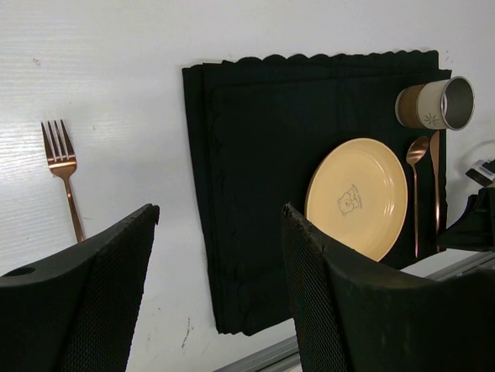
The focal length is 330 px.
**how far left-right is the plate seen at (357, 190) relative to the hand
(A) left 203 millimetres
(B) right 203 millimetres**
(B) right 203 millimetres

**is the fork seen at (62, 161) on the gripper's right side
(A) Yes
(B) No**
(B) No

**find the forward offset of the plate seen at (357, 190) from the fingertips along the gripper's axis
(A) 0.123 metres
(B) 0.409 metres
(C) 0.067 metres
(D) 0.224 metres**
(D) 0.224 metres

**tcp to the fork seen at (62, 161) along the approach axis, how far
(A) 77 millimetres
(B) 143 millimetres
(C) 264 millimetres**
(B) 143 millimetres

